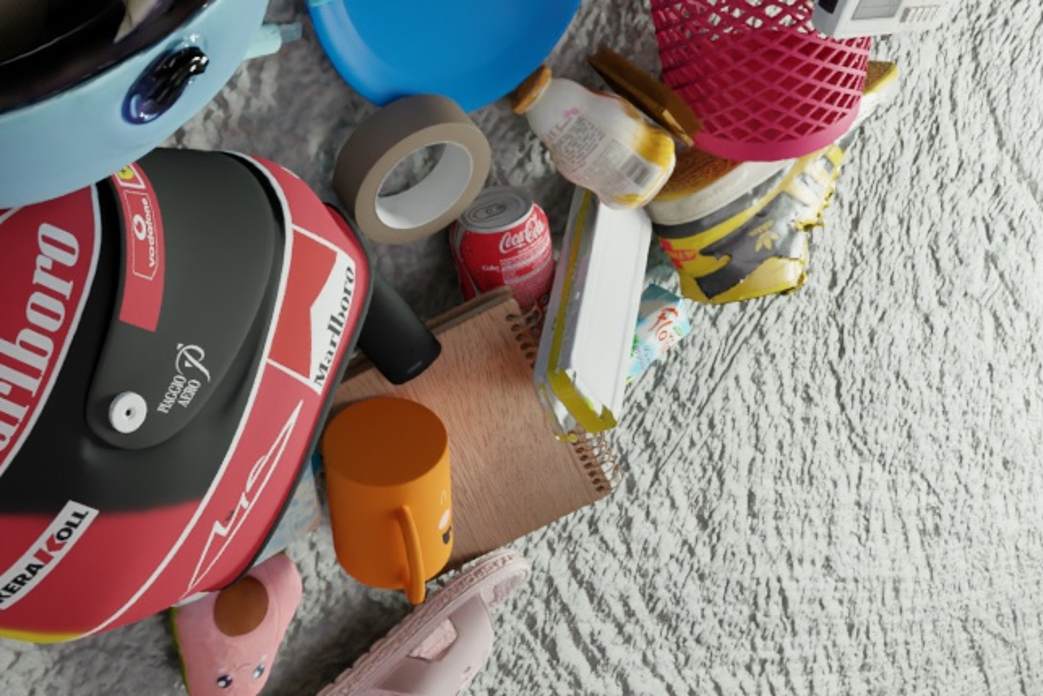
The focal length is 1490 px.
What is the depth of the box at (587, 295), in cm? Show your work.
Edge pixels: (614, 207), (569, 432)
True size ≈ 15.1 cm
Size in the image = √((614 − 569)² + (432 − 207)²) = 229 px
Distance = focal length × true size ÷ size in the image = 1490 × 15.1 ÷ 229 = 98.2 cm
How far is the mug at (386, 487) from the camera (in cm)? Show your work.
Edge pixels: (398, 396), (413, 604)
True size ≈ 13.0 cm
Size in the image = √((413 − 398)² + (604 − 396)²) = 209 px
Distance = focal length × true size ÷ size in the image = 1490 × 13.0 ÷ 209 = 92.7 cm
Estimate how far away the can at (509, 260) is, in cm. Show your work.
Edge pixels: (524, 188), (524, 311)
True size ≈ 8.1 cm
Size in the image = 311 − 188 = 123 px
Distance = focal length × true size ÷ size in the image = 1490 × 8.1 ÷ 123 = 98.1 cm
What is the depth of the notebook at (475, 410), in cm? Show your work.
Edge pixels: (427, 323), (553, 522)
True size ≈ 15.8 cm
Size in the image = √((553 − 427)² + (522 − 323)²) = 236 px
Distance = focal length × true size ÷ size in the image = 1490 × 15.8 ÷ 236 = 99.8 cm
